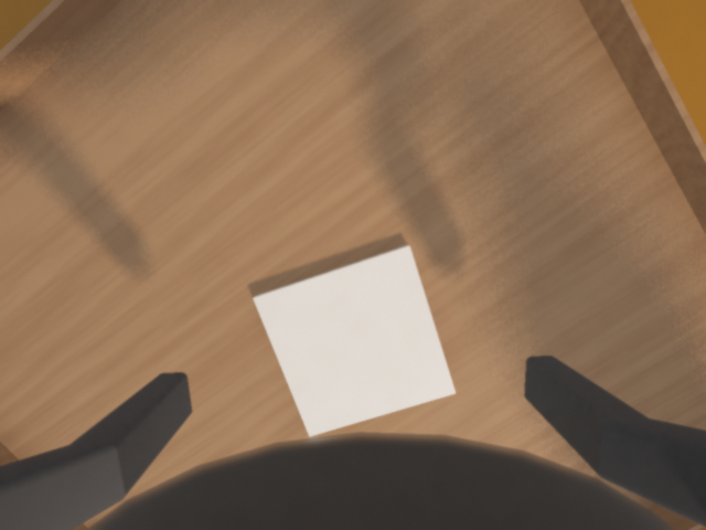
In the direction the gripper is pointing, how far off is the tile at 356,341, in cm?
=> 2.4 cm.
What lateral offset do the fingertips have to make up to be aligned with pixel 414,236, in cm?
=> 2.1 cm to the right.
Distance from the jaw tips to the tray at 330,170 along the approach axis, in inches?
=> 1.1 in.
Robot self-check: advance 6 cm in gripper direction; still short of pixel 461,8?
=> No.
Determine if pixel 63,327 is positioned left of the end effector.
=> Yes.
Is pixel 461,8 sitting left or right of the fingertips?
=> Right.
